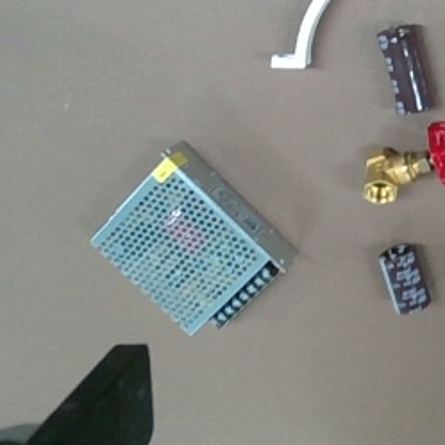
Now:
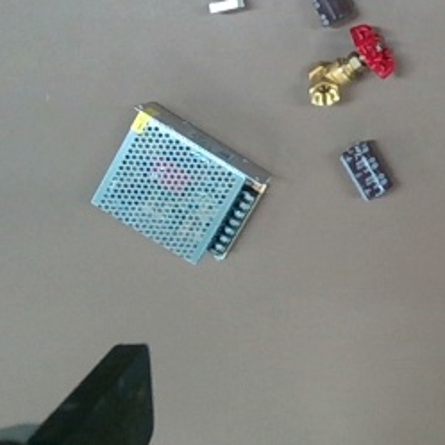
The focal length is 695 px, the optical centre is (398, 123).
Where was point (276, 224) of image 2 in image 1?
[288, 308]
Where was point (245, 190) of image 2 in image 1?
[265, 268]
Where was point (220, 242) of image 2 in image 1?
[224, 313]
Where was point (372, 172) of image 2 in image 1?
[412, 286]
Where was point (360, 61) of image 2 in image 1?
[429, 165]
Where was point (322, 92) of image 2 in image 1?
[378, 187]
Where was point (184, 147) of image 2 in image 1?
[208, 210]
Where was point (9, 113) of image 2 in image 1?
[20, 113]
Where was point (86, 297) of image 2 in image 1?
[64, 328]
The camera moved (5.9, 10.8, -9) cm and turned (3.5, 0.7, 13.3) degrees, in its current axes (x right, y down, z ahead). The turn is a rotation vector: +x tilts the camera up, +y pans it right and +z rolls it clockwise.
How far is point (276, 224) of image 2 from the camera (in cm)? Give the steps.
Match in image 1: (288, 308)
Lens distortion: small
Without the rotation = (288, 308) rotated by (-3.5, -0.7, -13.3) degrees = (329, 376)
Shift in y = 376 - 224 = 152 px
Pixels from centre = 376 - 123 = 253 px
Depth = (focal length * move down - pixels from centre * move ahead) / shift = (695 * 10.8 - 253 * (-9)) / 152 = (7506 - (-2277)) / 152 = 9783 / 152 = 64.4 cm
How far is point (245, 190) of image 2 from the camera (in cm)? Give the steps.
Match in image 1: (265, 268)
Lens distortion: small
Without the rotation = (265, 268) rotated by (-3.5, -0.7, -13.3) degrees = (297, 341)
Shift in y = 341 - 190 = 151 px
Pixels from centre = 341 - 123 = 218 px
Depth = (focal length * move down - pixels from centre * move ahead) / shift = (695 * 10.8 - 218 * (-9)) / 151 = (7506 - (-1962)) / 151 = 9468 / 151 = 62.7 cm
